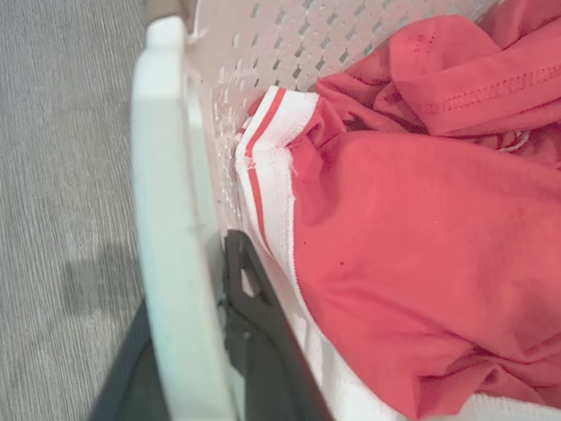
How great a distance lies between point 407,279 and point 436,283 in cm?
1.1

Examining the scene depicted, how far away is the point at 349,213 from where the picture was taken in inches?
6.51

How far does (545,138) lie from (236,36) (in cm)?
13.1

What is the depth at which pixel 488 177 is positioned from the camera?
170 millimetres

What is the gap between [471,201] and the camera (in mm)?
170

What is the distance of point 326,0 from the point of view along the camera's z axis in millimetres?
149

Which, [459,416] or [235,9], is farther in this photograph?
[459,416]

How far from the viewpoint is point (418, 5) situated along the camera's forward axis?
0.174 m

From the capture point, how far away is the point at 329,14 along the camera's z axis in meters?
0.156

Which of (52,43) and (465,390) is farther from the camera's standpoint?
(52,43)

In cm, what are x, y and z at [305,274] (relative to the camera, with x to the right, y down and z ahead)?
(0.9, 2.3, 15.9)

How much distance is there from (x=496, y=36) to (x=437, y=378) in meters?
0.142

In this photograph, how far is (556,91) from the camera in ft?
0.554

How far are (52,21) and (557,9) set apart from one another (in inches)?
14.68

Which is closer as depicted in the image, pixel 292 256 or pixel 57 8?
pixel 292 256

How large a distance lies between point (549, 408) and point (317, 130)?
0.447 feet

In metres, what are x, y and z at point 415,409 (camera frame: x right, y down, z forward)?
(0.050, 0.075, 0.172)

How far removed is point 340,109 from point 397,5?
0.149 ft

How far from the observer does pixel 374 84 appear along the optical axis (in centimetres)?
18.8

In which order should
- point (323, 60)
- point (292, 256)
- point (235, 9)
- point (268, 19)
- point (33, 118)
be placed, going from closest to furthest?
1. point (235, 9)
2. point (268, 19)
3. point (292, 256)
4. point (323, 60)
5. point (33, 118)

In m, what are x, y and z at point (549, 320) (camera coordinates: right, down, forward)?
(0.098, 0.040, 0.169)

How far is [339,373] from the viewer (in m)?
0.170

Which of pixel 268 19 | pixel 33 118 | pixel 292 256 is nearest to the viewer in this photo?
pixel 268 19
